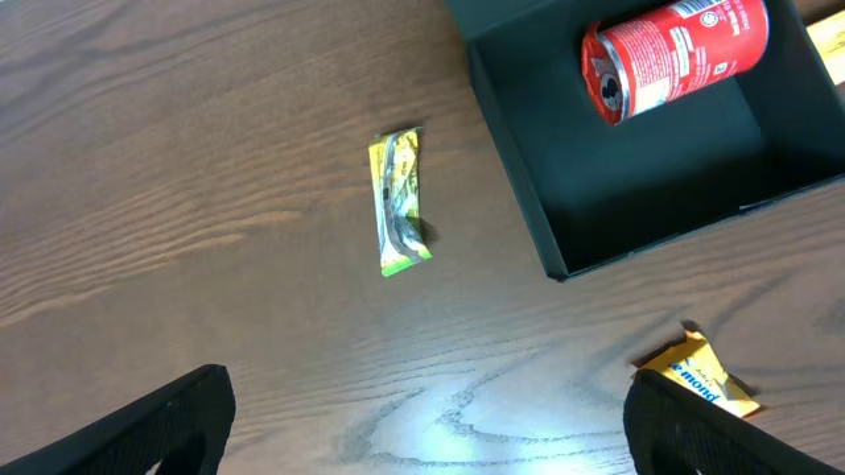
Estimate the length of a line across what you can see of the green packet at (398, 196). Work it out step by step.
Physical size ≈ 11.3 cm
Opposite edges: (392, 133), (406, 267)
Size in pixels = sqrt((406 - 392)^2 + (267 - 133)^2) = 135 px
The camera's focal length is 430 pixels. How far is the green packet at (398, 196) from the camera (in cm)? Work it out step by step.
Depth = focal length * physical size / size in pixels = 430 * 11.3 / 135 = 36.0 cm
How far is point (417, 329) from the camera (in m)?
0.374
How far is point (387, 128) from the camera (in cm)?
38.9
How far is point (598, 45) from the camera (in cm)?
30.8
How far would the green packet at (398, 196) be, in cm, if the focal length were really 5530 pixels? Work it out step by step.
Depth = focal length * physical size / size in pixels = 5530 * 11.3 / 135 = 462.9 cm
